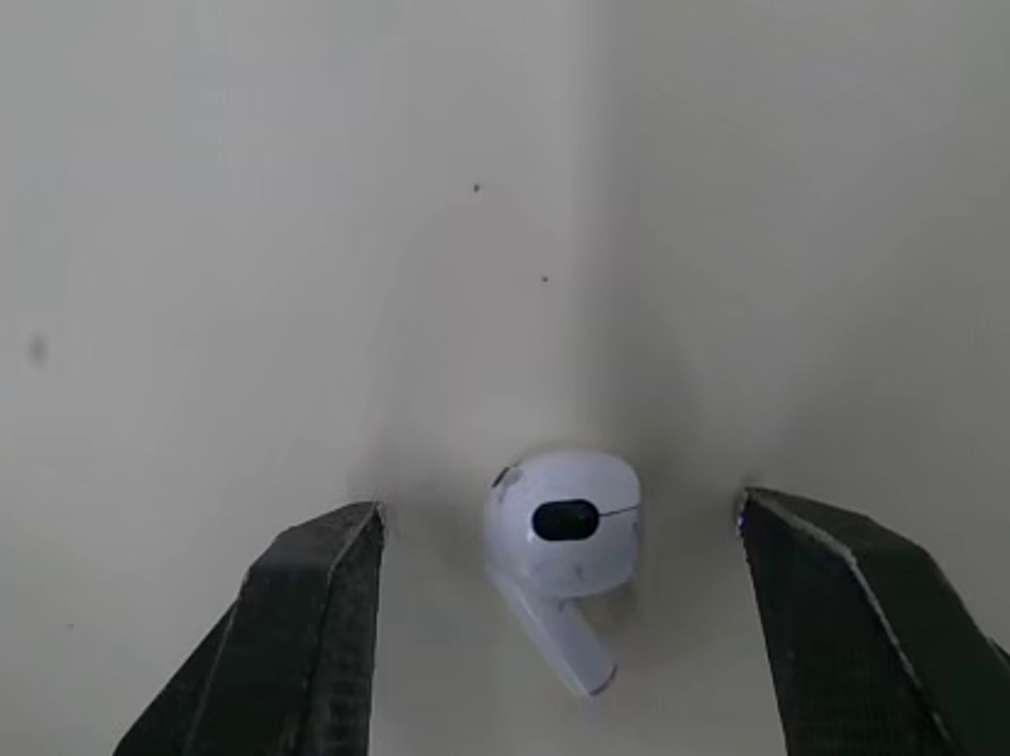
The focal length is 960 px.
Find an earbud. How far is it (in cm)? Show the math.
Location: (563, 512)
Edge pixels: (562, 451), (562, 681)
Size in the image = 681 - 451 = 230 px
Actual size: about 2.6 cm
Distance from the camera = focal length * actual size / size in the image = 960 * 2.6 / 230 = 10.9 cm
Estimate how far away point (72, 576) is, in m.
0.109
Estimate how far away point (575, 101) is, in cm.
9.1
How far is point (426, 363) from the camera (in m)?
0.100
